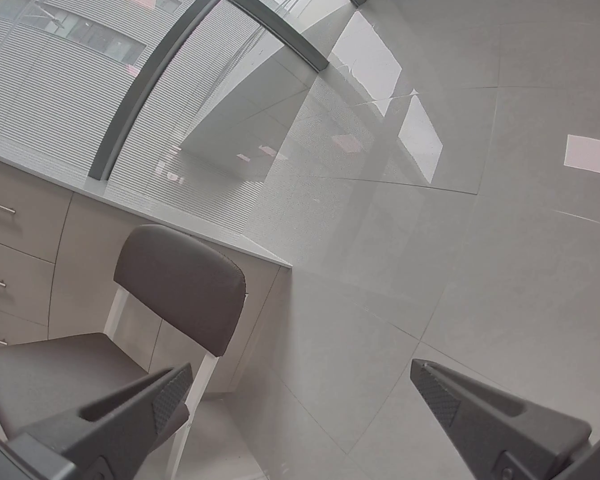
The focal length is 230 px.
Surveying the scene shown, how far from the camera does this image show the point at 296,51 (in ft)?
4.055

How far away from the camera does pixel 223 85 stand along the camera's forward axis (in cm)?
105.8

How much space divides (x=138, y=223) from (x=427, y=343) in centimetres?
84.1

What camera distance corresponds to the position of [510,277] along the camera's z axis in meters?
0.393

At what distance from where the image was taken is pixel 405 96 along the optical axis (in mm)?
774

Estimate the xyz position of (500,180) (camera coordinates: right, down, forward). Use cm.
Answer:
(50.0, -15.2, 46.3)

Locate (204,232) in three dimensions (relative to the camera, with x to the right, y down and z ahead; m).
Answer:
(-0.334, -0.027, 0.779)

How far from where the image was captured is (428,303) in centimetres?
51.6

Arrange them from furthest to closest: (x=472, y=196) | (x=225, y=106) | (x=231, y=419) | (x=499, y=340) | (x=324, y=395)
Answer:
(x=225, y=106), (x=231, y=419), (x=324, y=395), (x=472, y=196), (x=499, y=340)

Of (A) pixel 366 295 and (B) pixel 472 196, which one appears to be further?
(A) pixel 366 295

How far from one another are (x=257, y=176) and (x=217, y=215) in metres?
0.324

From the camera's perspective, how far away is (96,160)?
0.761 metres

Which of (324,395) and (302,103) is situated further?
(302,103)

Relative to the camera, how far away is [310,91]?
4.506ft

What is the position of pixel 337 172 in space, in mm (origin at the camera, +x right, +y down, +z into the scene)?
(155, -275, 924)

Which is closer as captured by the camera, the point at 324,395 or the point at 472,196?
the point at 472,196

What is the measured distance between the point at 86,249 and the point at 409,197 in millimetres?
962

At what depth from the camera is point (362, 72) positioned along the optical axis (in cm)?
102.5

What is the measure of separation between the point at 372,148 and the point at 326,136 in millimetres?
326

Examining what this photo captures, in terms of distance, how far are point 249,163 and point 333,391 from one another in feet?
3.807

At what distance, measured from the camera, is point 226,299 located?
0.459m

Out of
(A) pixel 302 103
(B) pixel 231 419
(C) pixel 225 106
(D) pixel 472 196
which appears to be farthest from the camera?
(A) pixel 302 103

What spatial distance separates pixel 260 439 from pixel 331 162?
1200 millimetres
